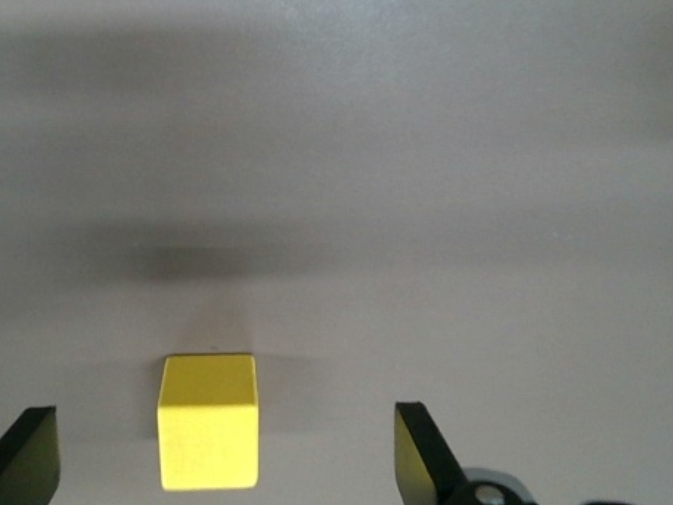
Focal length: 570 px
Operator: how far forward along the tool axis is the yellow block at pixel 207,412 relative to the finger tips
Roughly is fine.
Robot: 0.10 m.
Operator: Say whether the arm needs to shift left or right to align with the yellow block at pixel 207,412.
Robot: Left.
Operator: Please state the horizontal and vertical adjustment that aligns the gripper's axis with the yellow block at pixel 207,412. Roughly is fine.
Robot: Left 0.02 m / down 0.05 m.
